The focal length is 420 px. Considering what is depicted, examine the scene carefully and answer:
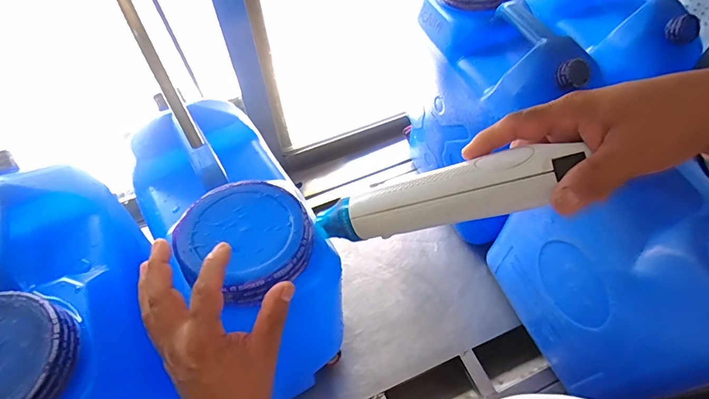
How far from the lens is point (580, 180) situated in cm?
25.9

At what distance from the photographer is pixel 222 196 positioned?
0.408 meters

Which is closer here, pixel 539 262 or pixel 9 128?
pixel 539 262

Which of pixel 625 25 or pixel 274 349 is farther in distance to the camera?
pixel 625 25

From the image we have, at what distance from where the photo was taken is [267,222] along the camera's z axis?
15.37 inches

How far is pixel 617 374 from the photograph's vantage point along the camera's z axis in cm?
53.4

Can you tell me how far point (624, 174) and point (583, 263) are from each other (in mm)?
296

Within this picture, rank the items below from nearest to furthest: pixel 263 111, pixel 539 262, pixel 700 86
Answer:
pixel 700 86, pixel 539 262, pixel 263 111

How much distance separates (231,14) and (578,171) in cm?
55.3

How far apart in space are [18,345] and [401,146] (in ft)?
2.526

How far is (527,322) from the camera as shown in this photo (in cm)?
70.3

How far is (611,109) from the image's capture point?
25.9 centimetres

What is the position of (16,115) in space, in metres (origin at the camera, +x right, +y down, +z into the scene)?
(-0.920, -0.227, 1.133)

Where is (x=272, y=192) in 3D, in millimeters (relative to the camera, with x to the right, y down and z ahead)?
(-81, -7, 412)

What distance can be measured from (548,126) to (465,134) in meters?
0.377

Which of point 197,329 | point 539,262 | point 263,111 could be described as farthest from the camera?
point 263,111

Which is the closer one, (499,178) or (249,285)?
(499,178)

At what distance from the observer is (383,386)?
0.700 m

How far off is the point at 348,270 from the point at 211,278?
50.6cm

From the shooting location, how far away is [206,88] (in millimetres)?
777

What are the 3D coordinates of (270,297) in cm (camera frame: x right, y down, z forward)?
(-6.8, 8.0, 33.8)

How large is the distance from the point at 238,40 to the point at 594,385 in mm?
736

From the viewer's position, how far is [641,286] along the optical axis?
1.467 ft
